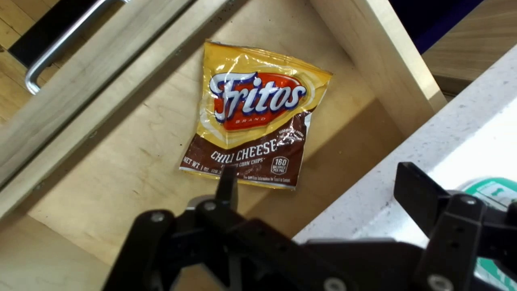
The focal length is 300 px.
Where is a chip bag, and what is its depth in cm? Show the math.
Location: (264, 88)
Edge pixels: (243, 182), (269, 52)
Apparent span = √((269 − 243)² + (182 − 52)²) = 133 px
Real span ≈ 13.5 cm
Distance = focal length × real span ÷ apparent span = 300 × 13.5 ÷ 133 = 30.5 cm
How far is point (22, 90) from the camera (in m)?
0.875
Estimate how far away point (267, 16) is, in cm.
26.9
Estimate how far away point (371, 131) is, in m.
0.321
